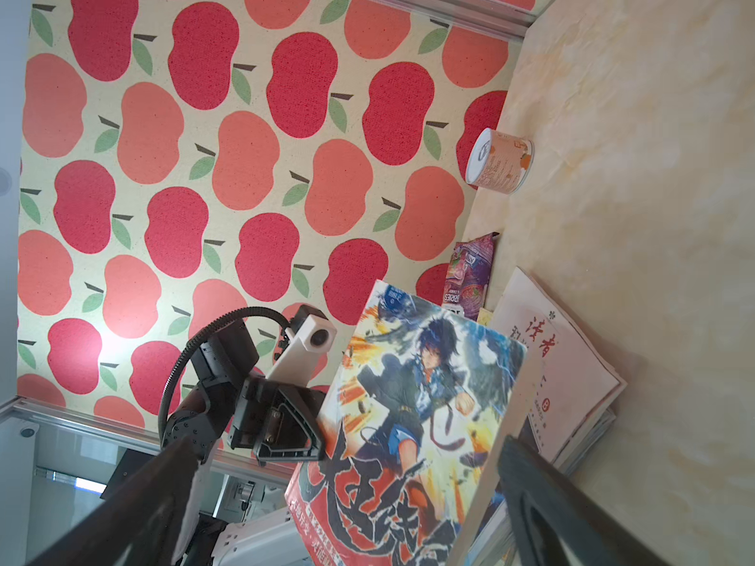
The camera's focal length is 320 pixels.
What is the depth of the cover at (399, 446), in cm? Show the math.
Physical size ≈ 13.0 cm
Endpoints: (319, 413), (493, 486)
Apparent size = √((493 - 319)² + (486 - 413)²) = 189 px
Distance = focal length × physical size / apparent size = 320 × 13.0 / 189 = 22.0 cm
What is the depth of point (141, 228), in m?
0.712
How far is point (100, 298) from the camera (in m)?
0.752
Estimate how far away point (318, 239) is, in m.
0.700
